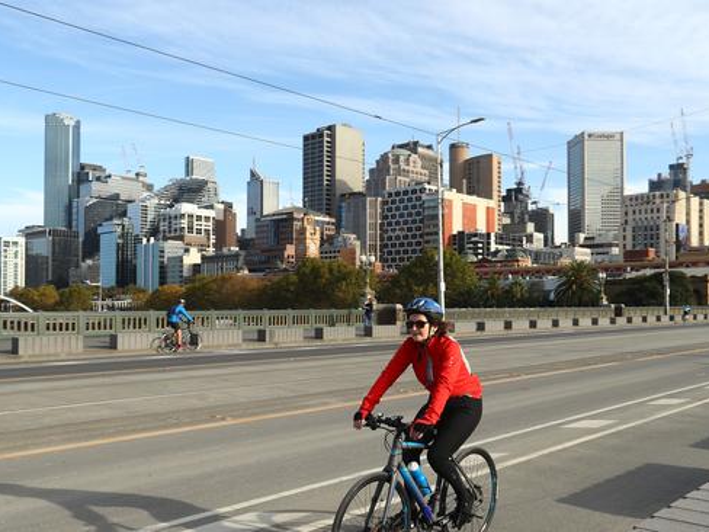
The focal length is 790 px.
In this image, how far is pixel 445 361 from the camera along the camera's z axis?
5410mm

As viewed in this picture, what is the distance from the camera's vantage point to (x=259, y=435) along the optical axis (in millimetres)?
10285

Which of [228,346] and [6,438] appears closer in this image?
[6,438]

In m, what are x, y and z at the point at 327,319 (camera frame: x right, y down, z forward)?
(-1.38, 2.72, 40.66)

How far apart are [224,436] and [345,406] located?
3.49m

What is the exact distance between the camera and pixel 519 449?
376 inches

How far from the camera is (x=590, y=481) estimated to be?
804 centimetres

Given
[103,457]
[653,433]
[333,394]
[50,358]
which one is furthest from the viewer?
[50,358]

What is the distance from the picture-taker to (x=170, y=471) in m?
8.04

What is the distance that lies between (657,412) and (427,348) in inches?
351

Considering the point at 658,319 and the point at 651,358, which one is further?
the point at 658,319

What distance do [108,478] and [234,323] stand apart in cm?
2630

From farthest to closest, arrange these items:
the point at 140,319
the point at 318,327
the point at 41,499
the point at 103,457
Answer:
the point at 318,327 → the point at 140,319 → the point at 103,457 → the point at 41,499

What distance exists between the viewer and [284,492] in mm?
7248

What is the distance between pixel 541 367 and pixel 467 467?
614 inches

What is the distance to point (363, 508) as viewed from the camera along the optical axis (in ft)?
16.6

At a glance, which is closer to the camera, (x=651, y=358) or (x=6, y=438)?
(x=6, y=438)

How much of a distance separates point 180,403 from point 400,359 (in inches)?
328

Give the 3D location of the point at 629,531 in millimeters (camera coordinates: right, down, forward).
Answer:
(2177, 2100, 6368)

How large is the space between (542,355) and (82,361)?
47.5ft

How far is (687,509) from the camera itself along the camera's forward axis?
5215 mm

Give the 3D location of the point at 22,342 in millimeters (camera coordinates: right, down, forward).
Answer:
(-10191, 2345, 24082)

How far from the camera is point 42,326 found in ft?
85.3
